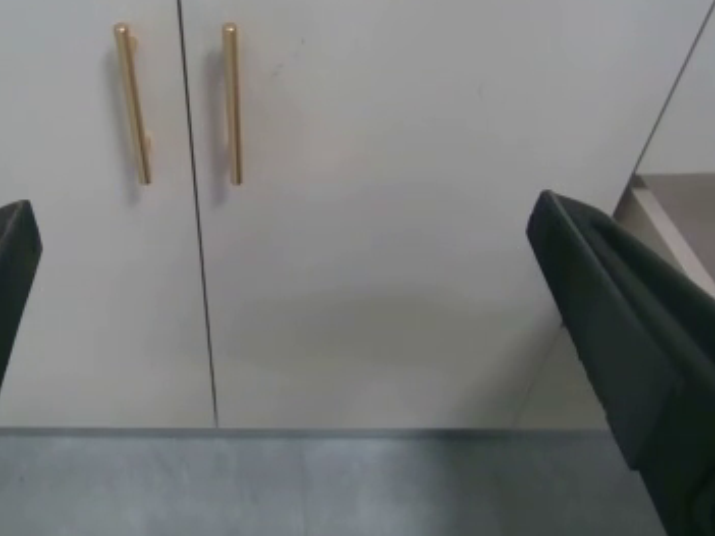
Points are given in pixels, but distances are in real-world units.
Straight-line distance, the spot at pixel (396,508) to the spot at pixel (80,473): 18 in.
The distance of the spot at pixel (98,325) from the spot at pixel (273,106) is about 14 in.
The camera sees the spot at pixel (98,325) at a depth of 28 in.
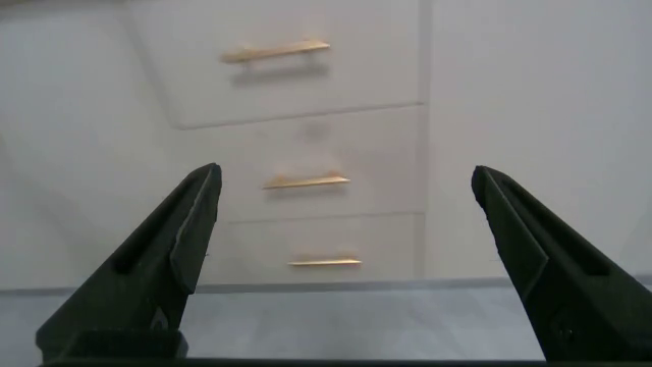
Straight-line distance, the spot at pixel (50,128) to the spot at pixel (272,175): 16 in.
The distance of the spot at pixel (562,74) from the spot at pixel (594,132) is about 5 in.
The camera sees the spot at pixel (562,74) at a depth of 19 in.
